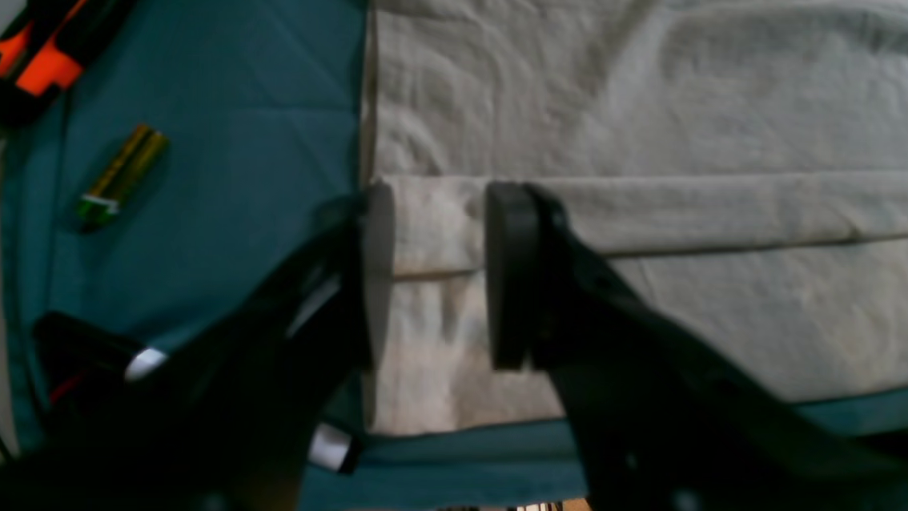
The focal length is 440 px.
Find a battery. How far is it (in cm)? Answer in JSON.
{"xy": [122, 177], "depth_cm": 20.1}
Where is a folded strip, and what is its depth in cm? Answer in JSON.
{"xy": [654, 215], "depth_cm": 22.9}
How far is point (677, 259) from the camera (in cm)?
22.8
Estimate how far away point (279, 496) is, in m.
0.074
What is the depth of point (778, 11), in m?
0.257
